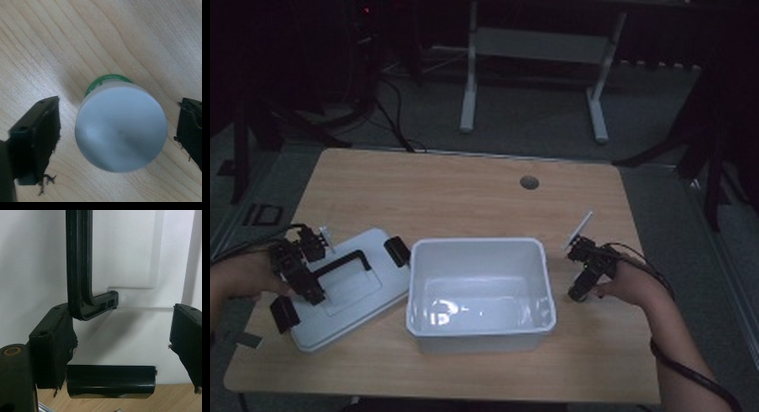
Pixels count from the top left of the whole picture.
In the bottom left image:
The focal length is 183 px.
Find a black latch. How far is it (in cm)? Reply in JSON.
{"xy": [110, 381], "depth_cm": 13.8}
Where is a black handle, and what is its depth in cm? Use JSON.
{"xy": [81, 265], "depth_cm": 7.4}
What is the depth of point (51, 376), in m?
0.072
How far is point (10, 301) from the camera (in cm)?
13.1
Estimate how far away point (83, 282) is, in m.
0.077
